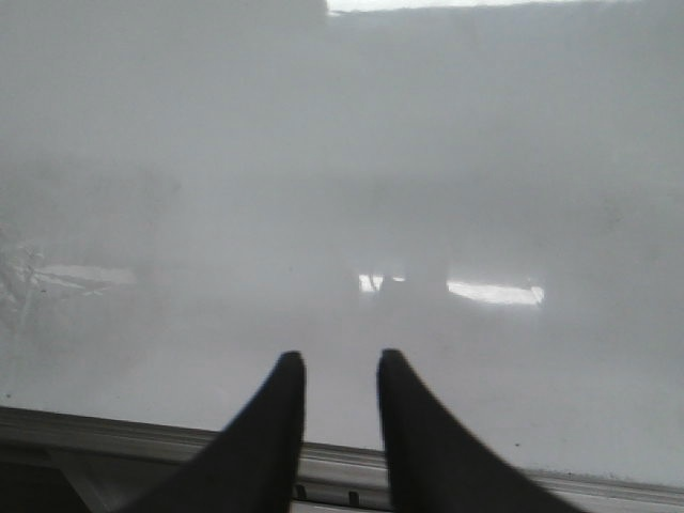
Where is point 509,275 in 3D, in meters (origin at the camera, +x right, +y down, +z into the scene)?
(0.083, 0.015, 0.268)

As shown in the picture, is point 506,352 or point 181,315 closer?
point 506,352

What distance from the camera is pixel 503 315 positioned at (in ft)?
0.880

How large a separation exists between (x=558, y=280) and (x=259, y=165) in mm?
168

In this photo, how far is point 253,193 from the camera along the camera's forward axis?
0.944ft

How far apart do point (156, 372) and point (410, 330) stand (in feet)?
0.473

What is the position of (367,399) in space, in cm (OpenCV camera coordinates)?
(1.1, 8.1, 27.7)

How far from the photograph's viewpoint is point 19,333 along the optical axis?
309mm

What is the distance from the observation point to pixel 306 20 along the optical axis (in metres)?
0.283

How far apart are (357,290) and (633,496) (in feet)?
0.548

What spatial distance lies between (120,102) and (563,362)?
0.278m

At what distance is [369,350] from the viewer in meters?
0.278

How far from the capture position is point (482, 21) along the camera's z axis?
10.60 inches

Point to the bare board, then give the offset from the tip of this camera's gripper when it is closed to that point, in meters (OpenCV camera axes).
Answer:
(481, 160), offset (0.069, -0.075, 0.153)

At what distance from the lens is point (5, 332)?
1.017ft

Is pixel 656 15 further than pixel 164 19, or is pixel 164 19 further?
pixel 164 19

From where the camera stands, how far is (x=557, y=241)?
26.5 cm
